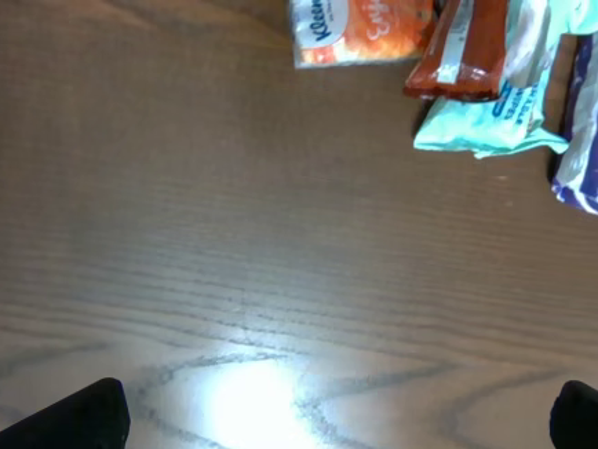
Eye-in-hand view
Input: Distance the end effector must still advance to come level with the orange wrapper near (350, 32)?
a: 175 millimeters b: 254 millimeters
Output: a
Input: Before approaching the orange wrapper near (350, 32), how far must I move horizontally and vertically to be lined up?
a: 7 millimeters to the right, 71 millimeters up b: 7 millimeters to the right, 71 millimeters down
Output: a
